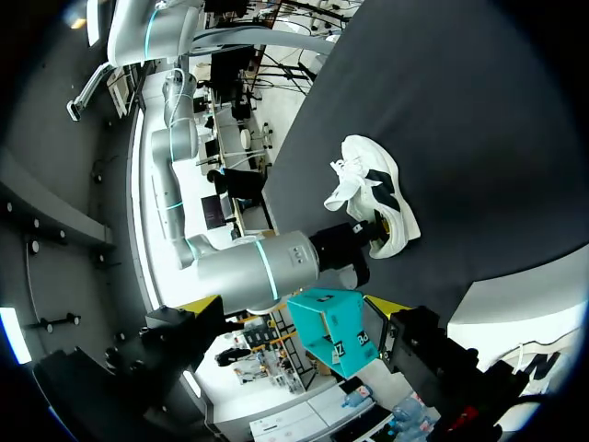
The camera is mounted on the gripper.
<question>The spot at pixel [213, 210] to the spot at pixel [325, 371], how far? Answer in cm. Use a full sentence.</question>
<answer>As the crow flies, the spot at pixel [213, 210] to the spot at pixel [325, 371] is 356.4 centimeters.</answer>
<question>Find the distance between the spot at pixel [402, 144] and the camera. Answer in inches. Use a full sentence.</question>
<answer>Looking through the camera, the spot at pixel [402, 144] is about 13.2 inches away.</answer>
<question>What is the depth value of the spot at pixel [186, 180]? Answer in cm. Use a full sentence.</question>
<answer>Relative to the camera, the spot at pixel [186, 180] sits at a depth of 330.4 centimeters.</answer>
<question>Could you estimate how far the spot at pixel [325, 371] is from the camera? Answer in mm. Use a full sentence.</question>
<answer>The camera is separated from the spot at pixel [325, 371] by 2764 millimeters.</answer>
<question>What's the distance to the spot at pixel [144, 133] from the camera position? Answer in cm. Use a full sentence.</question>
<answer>The distance from the camera to the spot at pixel [144, 133] is 314.4 centimeters.</answer>
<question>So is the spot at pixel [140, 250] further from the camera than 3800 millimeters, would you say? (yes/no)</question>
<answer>No.</answer>
